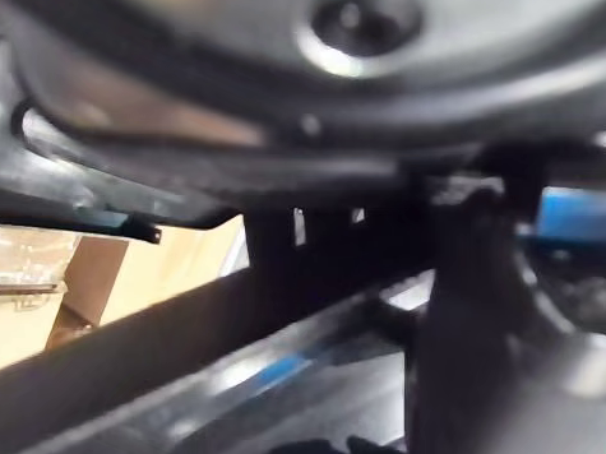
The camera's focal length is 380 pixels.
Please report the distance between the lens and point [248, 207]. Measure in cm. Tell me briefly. Point [248, 207] sits about 7.6 centimeters away.
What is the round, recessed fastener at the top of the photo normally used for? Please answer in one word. Fastening
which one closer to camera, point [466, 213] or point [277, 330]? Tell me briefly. Point [466, 213], I think.
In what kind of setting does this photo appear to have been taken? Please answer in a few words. Indoors, close to machinery parts
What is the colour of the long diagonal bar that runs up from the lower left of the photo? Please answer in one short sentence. The long diagonal bar is black.
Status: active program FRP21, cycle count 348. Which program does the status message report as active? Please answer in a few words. Program FRP21
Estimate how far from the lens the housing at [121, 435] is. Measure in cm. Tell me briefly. Roughly 7.1 centimeters from the viewpoint.
